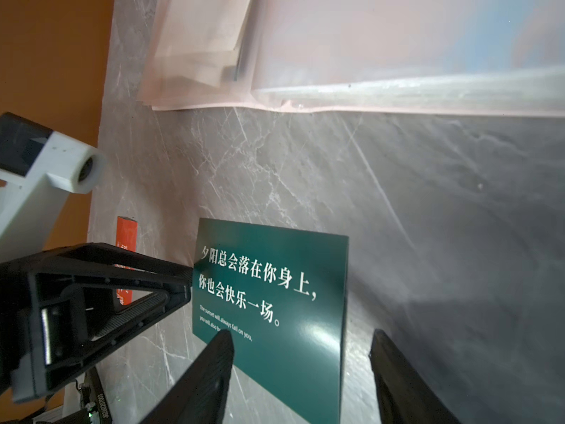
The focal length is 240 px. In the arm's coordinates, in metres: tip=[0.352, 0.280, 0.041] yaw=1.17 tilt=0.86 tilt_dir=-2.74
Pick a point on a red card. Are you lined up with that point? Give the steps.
Red card: at (127, 225)
Spot straight below the gripper: (338, 322)
Error right in the picture ≈ -0.331 m
Error up in the picture ≈ 0.045 m
Picture right, in the arm's axes = (cos(yaw), sin(yaw)) = (cos(1.17), sin(1.17)) = (0.390, 0.921)
Picture up, in the arm's axes = (-sin(yaw), cos(yaw)) = (-0.921, 0.390)
Move = error right × picture right + error up × picture up = -0.331 × (0.390, 0.921) + 0.045 × (-0.921, 0.390) = (-0.171, -0.287) m
Goal = tip + move = (0.352, 0.280) + (-0.171, -0.287) = (0.181, -0.007) m
Length of the move = √((-0.171)² + (-0.287)²) = 0.334 m
Lined up (within 0.02 m)? 0.334 ≥ 0.02, so no
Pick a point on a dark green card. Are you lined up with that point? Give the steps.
Dark green card: at (268, 290)
Spot straight below the gripper: (338, 322)
Error right in the picture ≈ -0.051 m
Error up in the picture ≈ 0.007 m
Picture right, in the arm's axes = (cos(yaw), sin(yaw)) = (cos(1.17), sin(1.17)) = (0.390, 0.921)
Picture up, in the arm's axes = (-sin(yaw), cos(yaw)) = (-0.921, 0.390)
Move = error right × picture right + error up × picture up = -0.051 × (0.390, 0.921) + 0.007 × (-0.921, 0.390) = (-0.026, -0.044) m
Goal = tip + move = (0.352, 0.280) + (-0.026, -0.044) = (0.326, 0.236) m
Length of the move = √((-0.026)² + (-0.044)²) = 0.051 m
Lined up (within 0.02 m)? 0.051 ≥ 0.02, so no
